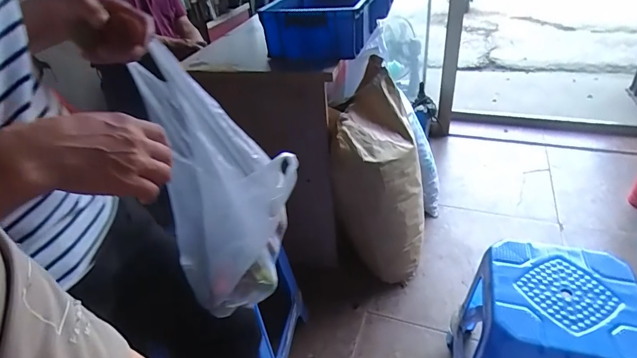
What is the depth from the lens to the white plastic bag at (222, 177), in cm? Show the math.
Edge pixels: (156, 39), (231, 313)
Physical span parallel to the image plane ~ 40.0 cm
Span in the image = sqrt((231 - 156)**2 + (313 - 39)**2) = 284 px
Focal length ~ 390 px
Distance from the camera = focal length * physical span / span in the image = 390 * 40.0 / 284 = 54.9 cm
